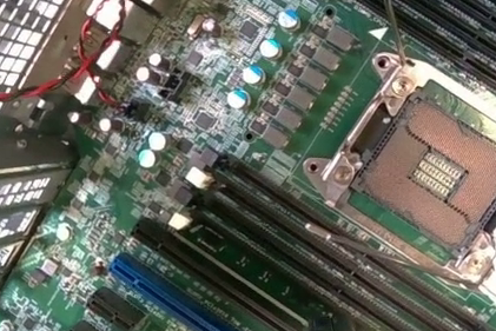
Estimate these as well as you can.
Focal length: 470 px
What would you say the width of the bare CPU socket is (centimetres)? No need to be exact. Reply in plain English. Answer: It's about 6 cm across.
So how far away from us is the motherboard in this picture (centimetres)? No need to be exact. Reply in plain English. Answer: The motherboard sits about 21 cm away.
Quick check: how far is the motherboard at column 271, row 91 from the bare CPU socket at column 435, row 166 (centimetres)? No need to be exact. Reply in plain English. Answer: About 8 cm, straight-line.
